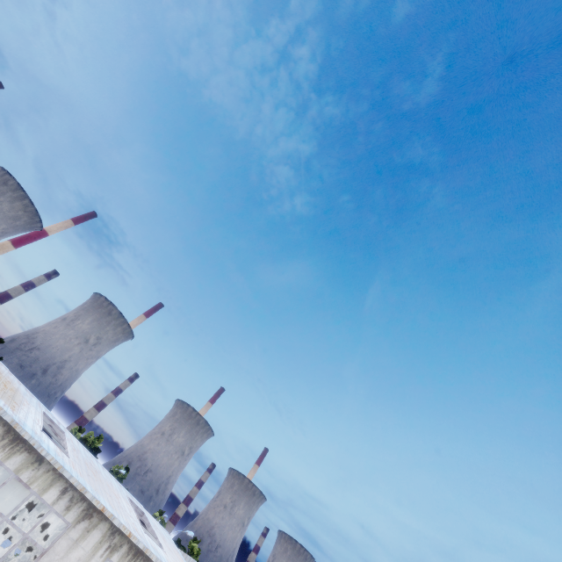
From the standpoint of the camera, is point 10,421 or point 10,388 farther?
point 10,388

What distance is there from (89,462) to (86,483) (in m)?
4.79

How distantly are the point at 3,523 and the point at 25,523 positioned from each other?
53.3 inches

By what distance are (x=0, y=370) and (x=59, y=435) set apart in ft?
16.7

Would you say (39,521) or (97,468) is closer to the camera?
(39,521)

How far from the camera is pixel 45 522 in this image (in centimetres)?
2294

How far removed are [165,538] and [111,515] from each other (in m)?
9.11

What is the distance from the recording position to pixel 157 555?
1416cm

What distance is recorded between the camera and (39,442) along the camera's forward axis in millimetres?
11945

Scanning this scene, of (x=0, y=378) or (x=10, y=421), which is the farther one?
(x=0, y=378)

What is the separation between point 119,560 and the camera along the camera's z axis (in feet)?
43.1

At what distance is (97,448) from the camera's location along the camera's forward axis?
1832 inches

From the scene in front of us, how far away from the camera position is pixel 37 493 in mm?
11695

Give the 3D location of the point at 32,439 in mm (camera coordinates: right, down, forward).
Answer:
(-10278, 6544, 11602)

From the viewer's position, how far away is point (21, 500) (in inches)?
877

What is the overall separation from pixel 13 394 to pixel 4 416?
379cm

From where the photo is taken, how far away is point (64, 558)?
11875 millimetres

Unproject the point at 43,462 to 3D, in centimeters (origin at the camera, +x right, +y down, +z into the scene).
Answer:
(-1014, 774, 1199)

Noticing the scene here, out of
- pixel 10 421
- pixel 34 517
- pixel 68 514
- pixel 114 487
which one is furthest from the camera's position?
pixel 34 517

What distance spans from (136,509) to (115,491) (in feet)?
10.8

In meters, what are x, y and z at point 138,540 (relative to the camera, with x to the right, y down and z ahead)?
(-6.82, 12.40, 13.43)

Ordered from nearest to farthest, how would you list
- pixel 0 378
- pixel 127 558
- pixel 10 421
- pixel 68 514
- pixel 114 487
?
pixel 10 421, pixel 68 514, pixel 127 558, pixel 0 378, pixel 114 487

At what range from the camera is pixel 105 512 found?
12.8 m
